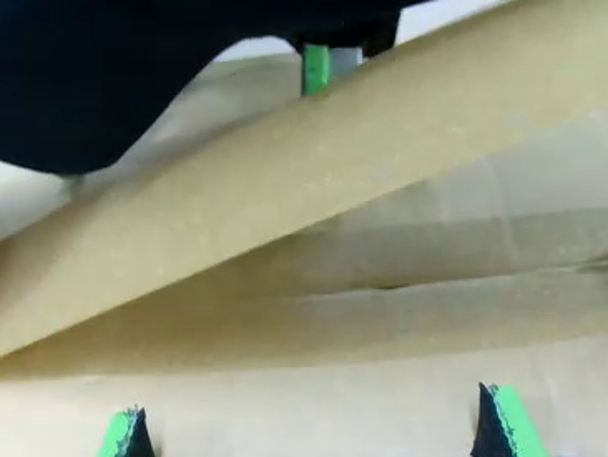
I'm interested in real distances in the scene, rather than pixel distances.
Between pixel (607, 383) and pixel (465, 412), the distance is 4 centimeters.
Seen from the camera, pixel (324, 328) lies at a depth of 18 centimeters.
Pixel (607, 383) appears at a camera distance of 14 centimeters.
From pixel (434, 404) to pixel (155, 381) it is 7 centimeters.
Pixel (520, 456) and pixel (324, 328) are 8 centimeters apart.
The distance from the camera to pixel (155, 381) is 16 centimeters.
